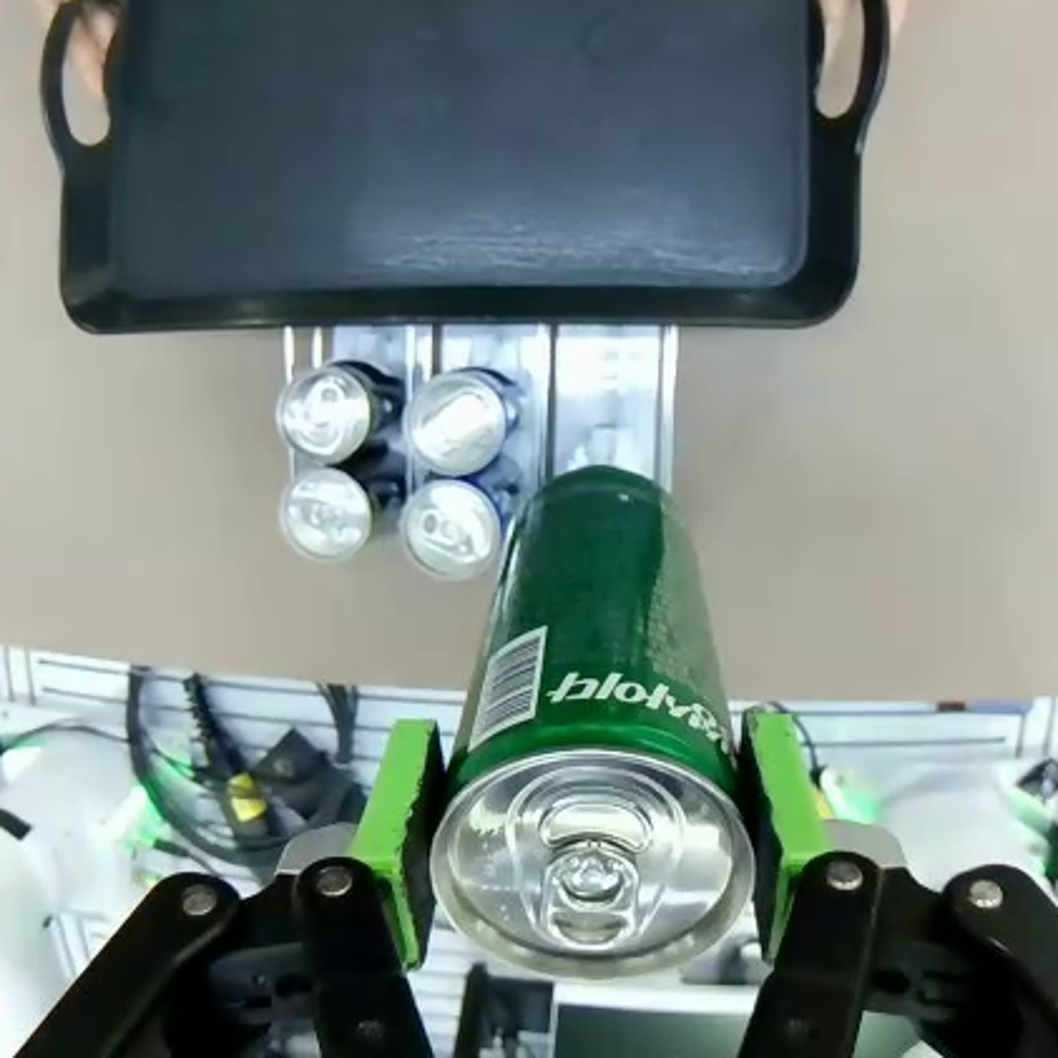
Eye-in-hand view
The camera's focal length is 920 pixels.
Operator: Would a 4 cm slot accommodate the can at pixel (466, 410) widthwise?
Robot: nope
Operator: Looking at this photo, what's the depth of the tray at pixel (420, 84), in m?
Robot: I'd say 0.396 m.
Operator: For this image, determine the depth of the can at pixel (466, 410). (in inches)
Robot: It's roughly 17.8 in from the lens.
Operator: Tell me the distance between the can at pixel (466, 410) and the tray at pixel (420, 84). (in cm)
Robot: It comes to 16.2 cm.
